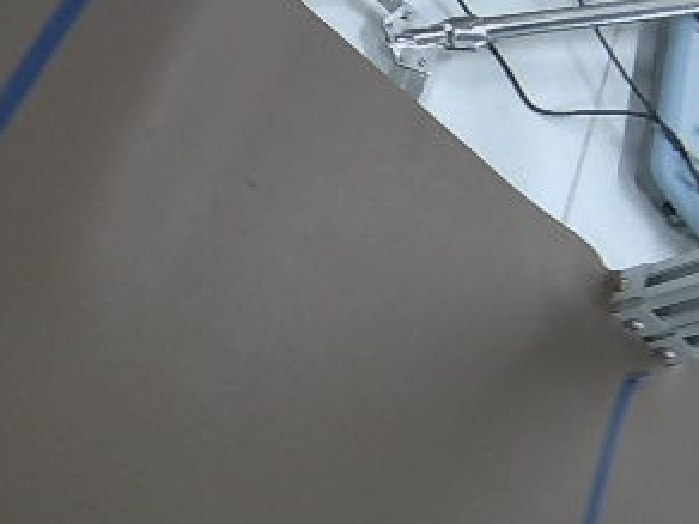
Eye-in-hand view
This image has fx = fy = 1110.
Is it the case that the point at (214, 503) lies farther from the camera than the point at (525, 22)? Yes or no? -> no
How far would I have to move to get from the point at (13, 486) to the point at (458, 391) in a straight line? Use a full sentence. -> distance from the point at (13, 486) to the point at (458, 391) is roughly 25.4 centimeters
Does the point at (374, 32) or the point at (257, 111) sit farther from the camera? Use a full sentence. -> In this photo, of the point at (374, 32) and the point at (257, 111), the more distant one is the point at (374, 32).
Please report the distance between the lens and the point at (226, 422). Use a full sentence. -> Measured from the camera, the point at (226, 422) is 49.9 centimeters away.
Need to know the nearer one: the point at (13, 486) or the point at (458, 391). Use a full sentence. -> In this photo, of the point at (13, 486) and the point at (458, 391), the one closer to the camera is the point at (13, 486).
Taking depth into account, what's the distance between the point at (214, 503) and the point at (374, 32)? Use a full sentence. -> As the crow flies, the point at (214, 503) to the point at (374, 32) is 40.7 centimeters.
